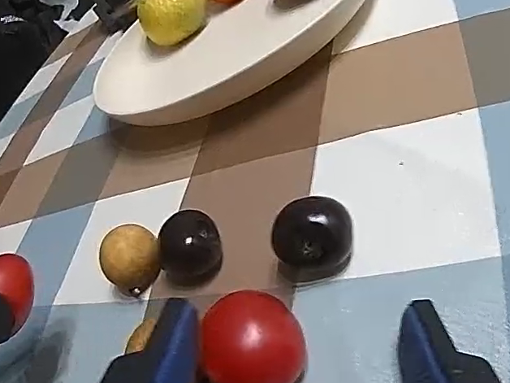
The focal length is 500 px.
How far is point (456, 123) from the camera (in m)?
0.173
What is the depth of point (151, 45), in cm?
34.3
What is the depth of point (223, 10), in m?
0.338
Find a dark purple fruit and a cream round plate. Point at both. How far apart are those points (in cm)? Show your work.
Dark purple fruit: pixel (190, 237), depth ≈ 17.0 cm
Cream round plate: pixel (253, 41), depth ≈ 28.4 cm
Difference across the image ≈ 10.5 cm
Depth difference = 28.4 − 17.0 = 11.4 cm
Straight-line distance = √(difference across the image² + depth difference²) = √(10.5² + 11.4²) = 15.5 cm
